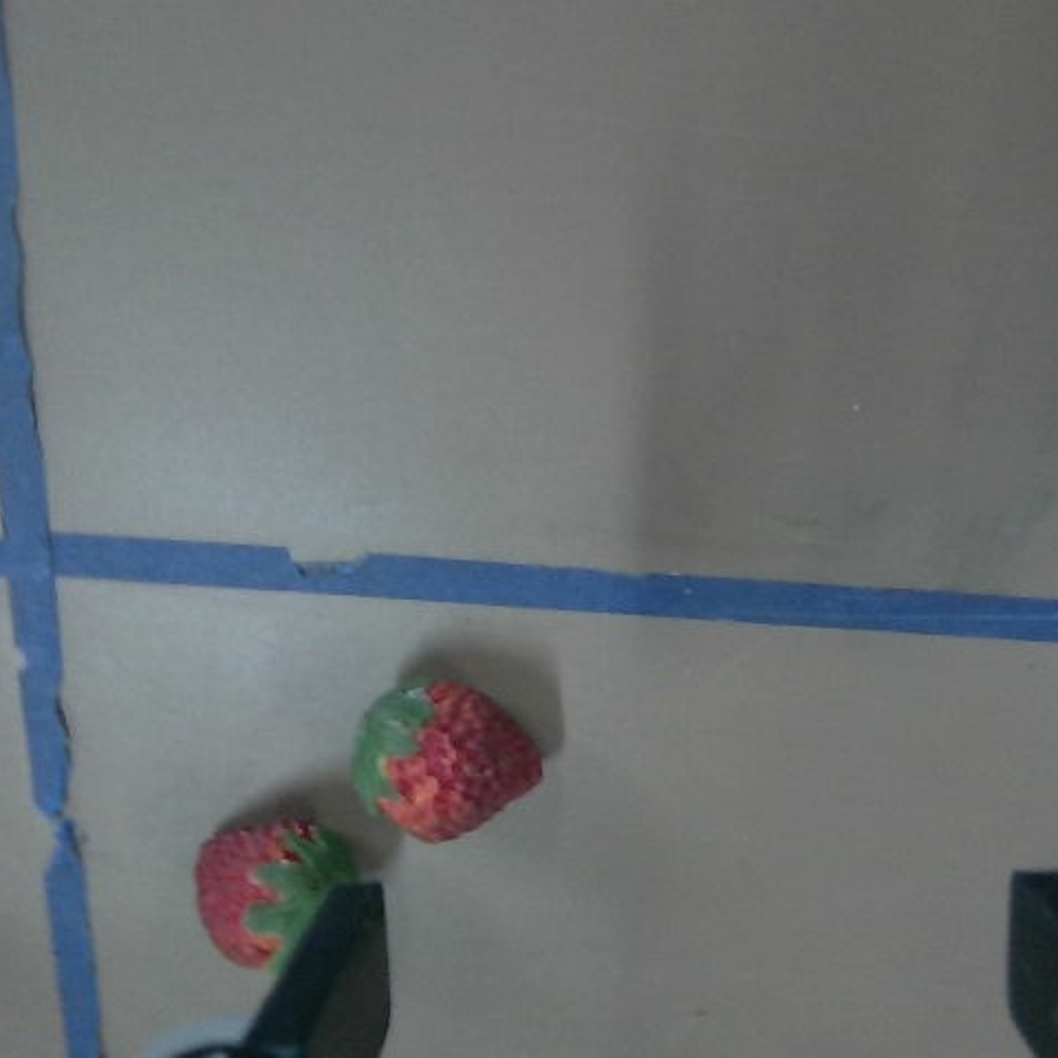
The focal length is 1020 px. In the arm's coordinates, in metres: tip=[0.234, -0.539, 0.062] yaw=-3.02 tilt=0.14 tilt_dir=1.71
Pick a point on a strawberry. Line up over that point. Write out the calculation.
Strawberry: at (446, 759)
Going straight down, the gripper lands at: (670, 724)
Error right in the picture ~ -0.045 m
Error up in the picture ~ 0.005 m, ignoring height (the point only appears below the landing spot because of the viewpoint)
Picture right, in the arm's axes = (cos(yaw), sin(yaw)) = (cos(-3.02), sin(-3.02)) = (-0.993, -0.121)
Picture up, in the arm's axes = (-sin(yaw), cos(yaw)) = (0.121, -0.993)
Move = error right * picture right + error up * picture up = -0.045 * (-0.993, -0.121) + 0.005 * (0.121, -0.993) = (0.045, 0.000) m
New position = tip + move = (0.234, -0.539) + (0.045, 0.000) = (0.279, -0.539) m
Length of the move = sqrt(0.045**2 + 0.000**2) = 0.045 m
Lined up already (within 0.02 m)? 0.045 >= 0.02, so no
